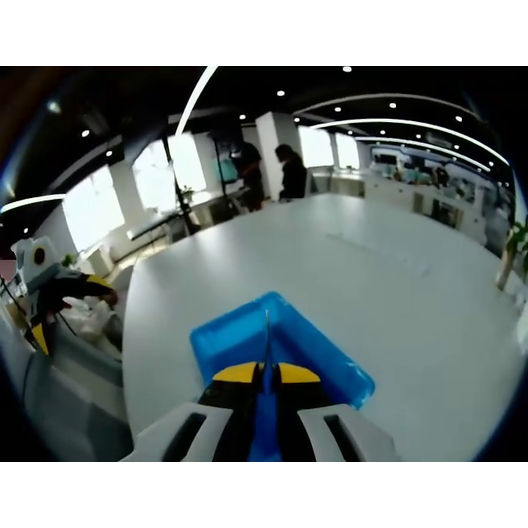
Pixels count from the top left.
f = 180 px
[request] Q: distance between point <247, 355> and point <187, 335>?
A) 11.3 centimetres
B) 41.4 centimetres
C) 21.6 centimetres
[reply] A)
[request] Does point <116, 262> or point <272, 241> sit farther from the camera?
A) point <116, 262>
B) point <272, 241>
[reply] A)
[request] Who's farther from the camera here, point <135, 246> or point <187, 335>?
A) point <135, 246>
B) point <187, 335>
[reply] A)
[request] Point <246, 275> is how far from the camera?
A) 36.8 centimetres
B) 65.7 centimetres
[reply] A)
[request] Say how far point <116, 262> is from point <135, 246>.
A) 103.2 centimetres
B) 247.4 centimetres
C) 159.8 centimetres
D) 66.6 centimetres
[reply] D)
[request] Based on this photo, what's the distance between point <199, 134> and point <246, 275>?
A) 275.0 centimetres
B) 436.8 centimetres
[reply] B)
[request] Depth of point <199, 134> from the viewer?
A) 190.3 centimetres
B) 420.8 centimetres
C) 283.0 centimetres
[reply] C)
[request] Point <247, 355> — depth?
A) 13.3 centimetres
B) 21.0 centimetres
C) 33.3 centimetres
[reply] B)
